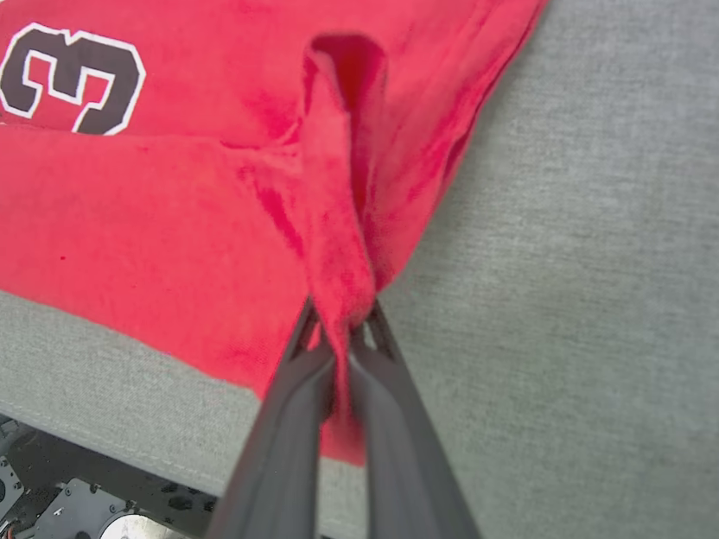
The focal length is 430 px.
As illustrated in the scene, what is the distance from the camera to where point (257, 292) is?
0.499 ft

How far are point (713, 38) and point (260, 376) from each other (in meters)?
0.185

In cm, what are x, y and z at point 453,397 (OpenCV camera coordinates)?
(3.1, 4.3, 14.4)

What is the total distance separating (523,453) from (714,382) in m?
0.060

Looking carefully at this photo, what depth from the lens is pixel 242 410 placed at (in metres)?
0.162

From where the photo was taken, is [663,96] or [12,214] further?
[12,214]

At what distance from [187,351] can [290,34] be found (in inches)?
5.04

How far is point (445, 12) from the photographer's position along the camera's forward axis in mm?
142

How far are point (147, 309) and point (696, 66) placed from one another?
209mm

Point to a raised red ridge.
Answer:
(337, 180)

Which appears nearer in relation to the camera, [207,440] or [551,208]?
[551,208]

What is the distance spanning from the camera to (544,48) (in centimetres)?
14.0

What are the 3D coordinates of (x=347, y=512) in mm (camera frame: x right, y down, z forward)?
(-4, 84, 143)

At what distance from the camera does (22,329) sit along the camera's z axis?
0.187 m

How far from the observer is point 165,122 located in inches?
6.46

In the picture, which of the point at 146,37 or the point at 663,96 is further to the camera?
the point at 146,37

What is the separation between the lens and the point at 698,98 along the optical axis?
0.131m

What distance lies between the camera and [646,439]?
0.132 metres
